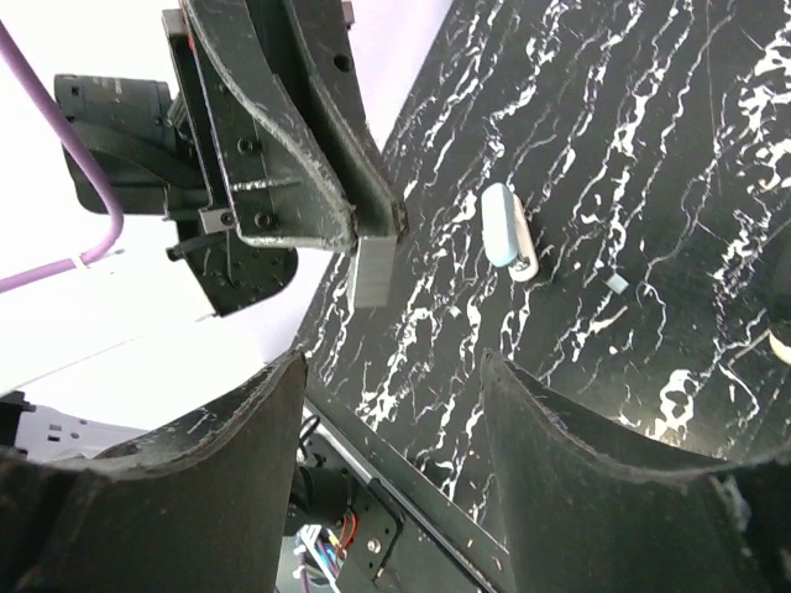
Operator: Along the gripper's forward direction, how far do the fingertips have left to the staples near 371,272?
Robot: 2.5 centimeters
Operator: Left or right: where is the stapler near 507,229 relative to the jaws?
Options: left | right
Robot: right
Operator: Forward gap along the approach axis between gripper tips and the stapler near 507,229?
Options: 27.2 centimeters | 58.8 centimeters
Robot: 27.2 centimeters
